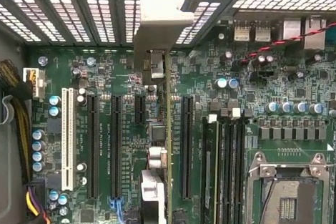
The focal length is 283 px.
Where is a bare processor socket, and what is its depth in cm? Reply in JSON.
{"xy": [286, 209], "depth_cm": 25.4}
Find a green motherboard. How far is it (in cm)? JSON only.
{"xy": [246, 101], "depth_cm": 24.9}
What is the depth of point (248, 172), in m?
0.25
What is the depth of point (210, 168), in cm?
24.7
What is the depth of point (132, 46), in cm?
24.4
